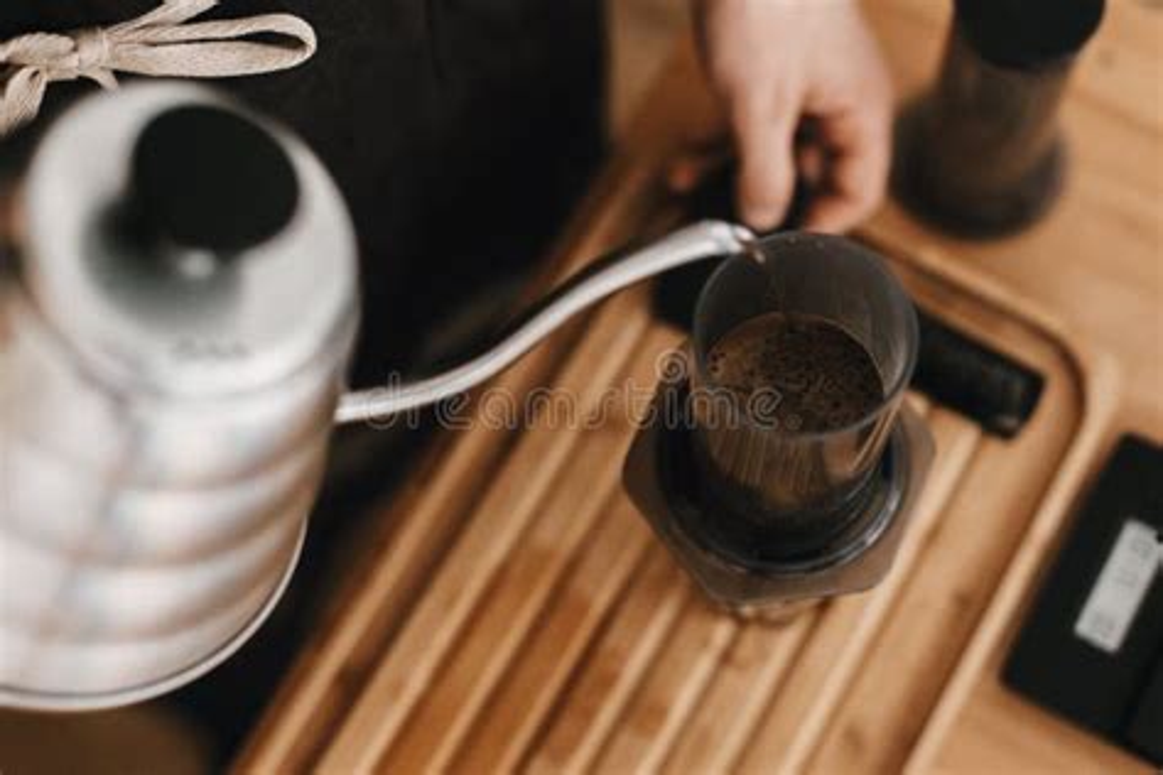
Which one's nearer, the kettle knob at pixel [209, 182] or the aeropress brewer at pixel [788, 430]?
the kettle knob
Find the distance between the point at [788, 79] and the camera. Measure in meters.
0.804m
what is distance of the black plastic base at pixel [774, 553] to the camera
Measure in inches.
29.1in
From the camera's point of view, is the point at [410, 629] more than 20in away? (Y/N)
Y
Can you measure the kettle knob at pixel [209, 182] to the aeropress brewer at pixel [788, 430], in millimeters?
236mm
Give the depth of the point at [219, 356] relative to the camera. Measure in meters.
0.530m
